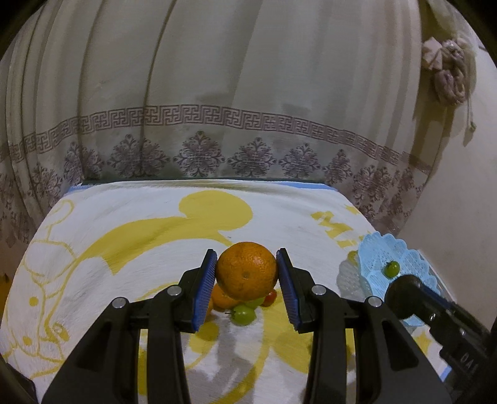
<question>Which way, left or right, should the light blue lattice basket at pixel (378, 250) be dragged across the image to reach the orange at pixel (245, 268)?</question>
<answer>left</answer>
<question>If the fingers spread to 0.08 metres, is the orange at pixel (245, 268) too wide for them? (yes/no)</question>
<answer>no</answer>
<question>The orange at pixel (245, 268) is fixed. To meet it, should the light blue lattice basket at pixel (378, 250) go farther from the camera or closer to the camera? Reply with one of those two words.</question>
<answer>closer</answer>
